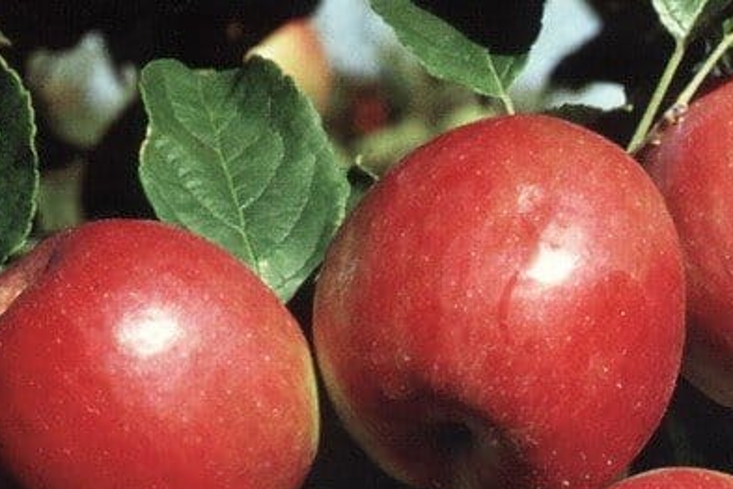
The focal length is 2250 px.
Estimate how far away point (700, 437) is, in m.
0.525
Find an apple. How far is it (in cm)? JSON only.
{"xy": [504, 316], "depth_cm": 41.4}
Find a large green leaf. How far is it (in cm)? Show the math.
Location: (243, 165)
Endpoints: (153, 62), (319, 262)
Apparent size = sqrt((319 - 153)**2 + (262 - 62)**2) = 260 px
True size ~ 5.4 cm
Distance from the camera = focal length * true size / apparent size = 2250 * 5.4 / 260 = 46.7 cm
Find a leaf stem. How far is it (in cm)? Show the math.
Location: (657, 97)
Endpoints: (631, 153), (683, 38)
Apparent size = sqrt((683 - 631)**2 + (153 - 38)**2) = 126 px
True size ~ 2.6 cm
Distance from the camera = focal length * true size / apparent size = 2250 * 2.6 / 126 = 46.4 cm
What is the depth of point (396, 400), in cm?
42.2
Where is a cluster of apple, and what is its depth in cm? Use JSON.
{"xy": [495, 409], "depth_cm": 41.7}
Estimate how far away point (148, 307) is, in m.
0.415
